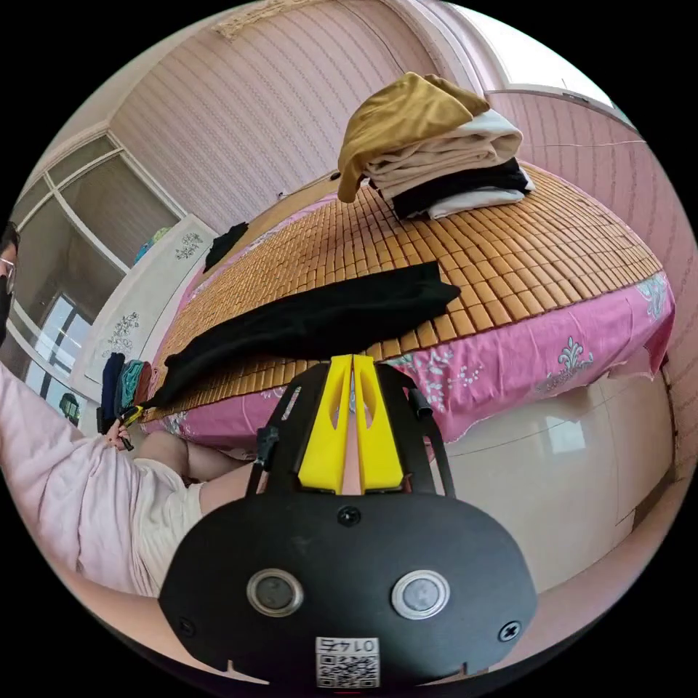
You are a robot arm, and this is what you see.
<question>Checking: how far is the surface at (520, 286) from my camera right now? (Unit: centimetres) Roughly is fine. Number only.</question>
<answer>18</answer>
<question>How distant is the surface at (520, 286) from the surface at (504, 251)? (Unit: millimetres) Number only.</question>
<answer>73</answer>
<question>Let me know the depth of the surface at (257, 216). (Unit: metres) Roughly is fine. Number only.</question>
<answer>1.36</answer>
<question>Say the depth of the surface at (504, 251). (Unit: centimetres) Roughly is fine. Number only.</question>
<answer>22</answer>
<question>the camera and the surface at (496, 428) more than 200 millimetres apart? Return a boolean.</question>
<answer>true</answer>
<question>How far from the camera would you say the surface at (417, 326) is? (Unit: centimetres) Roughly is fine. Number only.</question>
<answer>23</answer>
